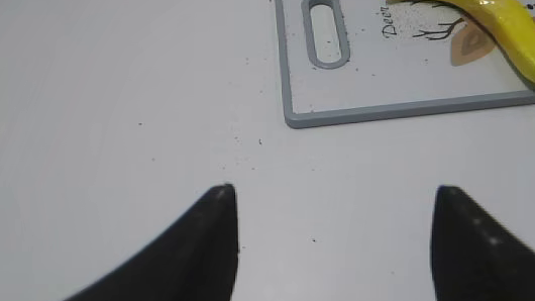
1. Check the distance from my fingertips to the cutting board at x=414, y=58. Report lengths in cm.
36.0cm
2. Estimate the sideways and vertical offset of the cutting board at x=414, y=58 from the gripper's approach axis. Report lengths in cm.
7.9cm right; 6.1cm down
